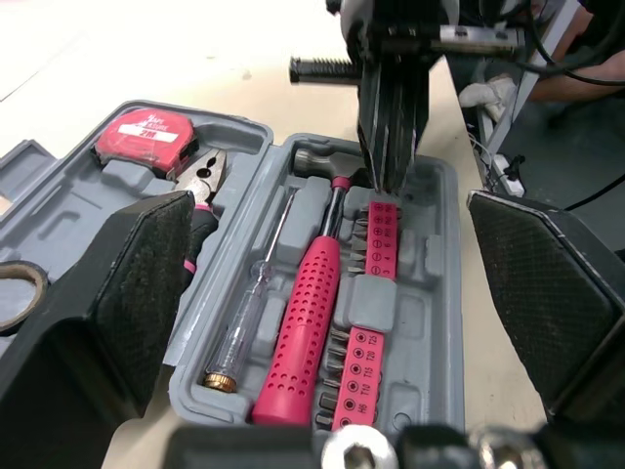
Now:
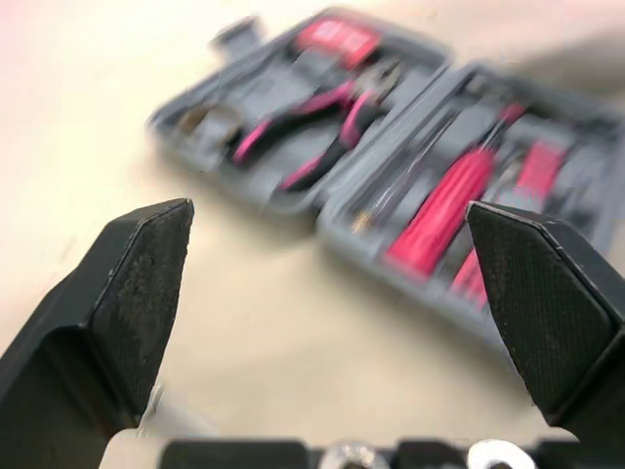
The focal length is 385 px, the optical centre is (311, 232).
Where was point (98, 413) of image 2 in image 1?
on the gripper
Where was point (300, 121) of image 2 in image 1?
hidden
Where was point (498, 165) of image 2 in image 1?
[344, 250]
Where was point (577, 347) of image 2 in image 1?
on the gripper
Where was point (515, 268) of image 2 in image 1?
on the gripper
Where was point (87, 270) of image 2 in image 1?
on the gripper
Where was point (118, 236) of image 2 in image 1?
on the gripper
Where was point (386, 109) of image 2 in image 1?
[217, 211]
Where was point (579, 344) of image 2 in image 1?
on the gripper
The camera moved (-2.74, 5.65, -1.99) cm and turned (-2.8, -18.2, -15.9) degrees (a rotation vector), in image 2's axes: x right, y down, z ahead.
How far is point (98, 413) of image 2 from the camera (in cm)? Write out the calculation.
Same point in image 1: it moves with the camera, so can't triangulate
Depth by eye ~ 6.2 cm
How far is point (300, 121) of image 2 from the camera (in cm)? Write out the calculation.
Same point in image 1: hidden, so can't triangulate
Depth by eye ~ 26.5 cm
